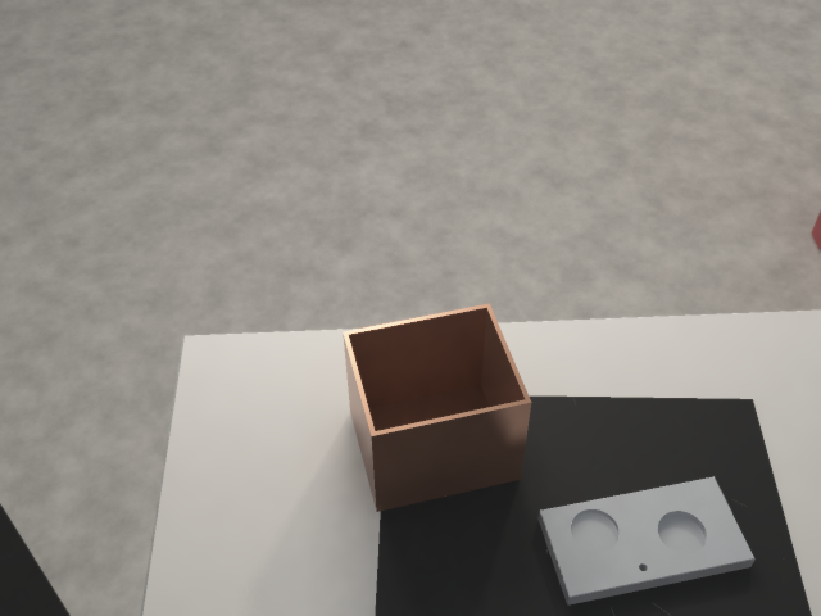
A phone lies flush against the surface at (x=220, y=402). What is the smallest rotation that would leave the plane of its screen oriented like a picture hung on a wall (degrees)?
90°
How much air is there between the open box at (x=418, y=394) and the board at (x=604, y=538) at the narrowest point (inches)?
1.2 in
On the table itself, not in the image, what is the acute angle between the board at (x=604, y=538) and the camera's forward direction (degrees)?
79°
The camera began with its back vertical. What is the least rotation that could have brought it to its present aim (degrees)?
47°
